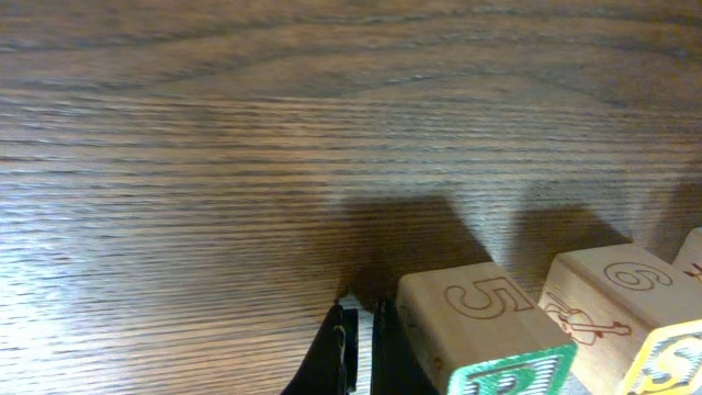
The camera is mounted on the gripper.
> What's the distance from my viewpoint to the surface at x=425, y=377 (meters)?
Approximately 0.064 meters.
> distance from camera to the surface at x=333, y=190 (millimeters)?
Approximately 82 millimeters.
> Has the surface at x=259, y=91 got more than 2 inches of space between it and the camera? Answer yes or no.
Yes.
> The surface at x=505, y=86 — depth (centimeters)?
Approximately 8.0 centimeters.
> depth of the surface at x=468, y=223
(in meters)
Approximately 0.095 meters.
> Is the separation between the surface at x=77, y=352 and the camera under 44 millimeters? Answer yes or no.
No.
